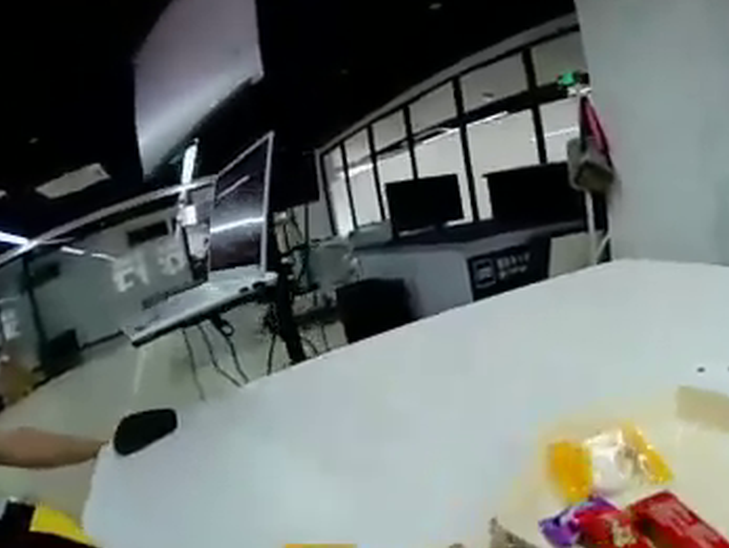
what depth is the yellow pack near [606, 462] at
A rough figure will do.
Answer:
approximately 215 mm
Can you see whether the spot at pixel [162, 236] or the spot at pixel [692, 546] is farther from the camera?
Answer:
the spot at pixel [162, 236]
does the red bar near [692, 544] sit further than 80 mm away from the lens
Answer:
yes
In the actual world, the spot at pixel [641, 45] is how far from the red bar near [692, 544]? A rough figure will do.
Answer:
approximately 2703 mm
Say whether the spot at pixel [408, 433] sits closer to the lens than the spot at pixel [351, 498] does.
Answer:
no
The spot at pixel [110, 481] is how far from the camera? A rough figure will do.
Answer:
approximately 400 mm
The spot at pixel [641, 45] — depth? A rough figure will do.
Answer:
approximately 1935 mm
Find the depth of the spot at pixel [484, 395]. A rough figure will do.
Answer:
approximately 405 mm
